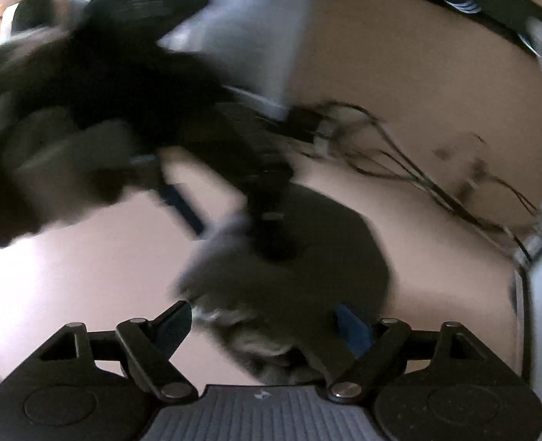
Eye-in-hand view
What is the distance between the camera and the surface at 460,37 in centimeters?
26.9cm
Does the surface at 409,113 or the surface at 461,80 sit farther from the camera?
The surface at 409,113
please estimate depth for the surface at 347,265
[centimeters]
15.9cm
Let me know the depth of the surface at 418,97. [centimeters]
34.9cm
